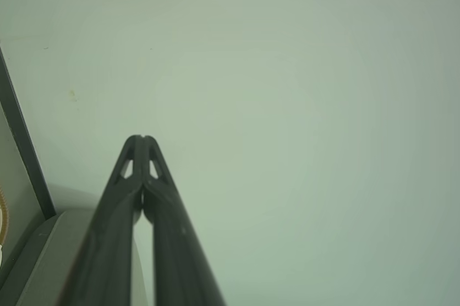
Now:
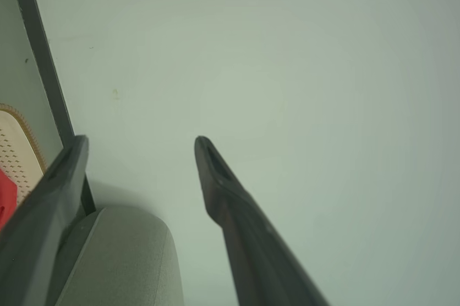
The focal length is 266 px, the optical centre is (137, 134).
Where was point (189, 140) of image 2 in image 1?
hidden
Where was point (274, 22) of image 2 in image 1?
[224, 28]
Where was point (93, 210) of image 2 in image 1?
[53, 214]
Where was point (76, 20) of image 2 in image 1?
[27, 20]
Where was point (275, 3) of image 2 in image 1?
[226, 10]
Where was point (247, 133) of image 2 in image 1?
[202, 135]
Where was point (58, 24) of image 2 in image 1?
[8, 23]
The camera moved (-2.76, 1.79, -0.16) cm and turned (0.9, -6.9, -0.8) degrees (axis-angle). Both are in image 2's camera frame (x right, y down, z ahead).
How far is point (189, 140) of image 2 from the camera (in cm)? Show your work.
Match in image 1: hidden, so can't triangulate
Depth by eye ≈ 70.6 cm
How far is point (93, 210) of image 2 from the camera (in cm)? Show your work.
Match in image 1: (53, 214)
Lens distortion: small
Without the rotation = (53, 214) rotated by (-0.9, 6.9, 0.8) degrees = (86, 215)
Shift in x = 86 − 93 = -7 px, too small to triangulate
Depth by eye ≈ 87.9 cm
